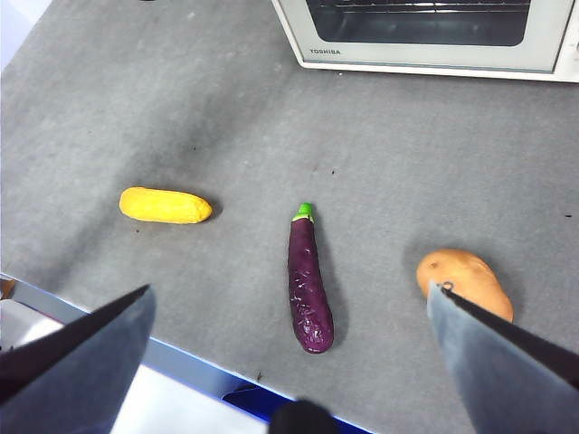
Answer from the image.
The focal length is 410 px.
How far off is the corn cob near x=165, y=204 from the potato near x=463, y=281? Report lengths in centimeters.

Looks like 35.0cm.

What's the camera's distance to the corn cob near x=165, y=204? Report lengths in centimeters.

Approximately 50.5cm.

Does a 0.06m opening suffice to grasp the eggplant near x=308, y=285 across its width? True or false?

true

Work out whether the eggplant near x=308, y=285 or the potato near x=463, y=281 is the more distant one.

The eggplant is the more distant one.

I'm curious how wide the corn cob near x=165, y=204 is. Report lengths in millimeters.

It measures about 40mm.

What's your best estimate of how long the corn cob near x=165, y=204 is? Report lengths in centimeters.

Around 12.5cm, longest side.

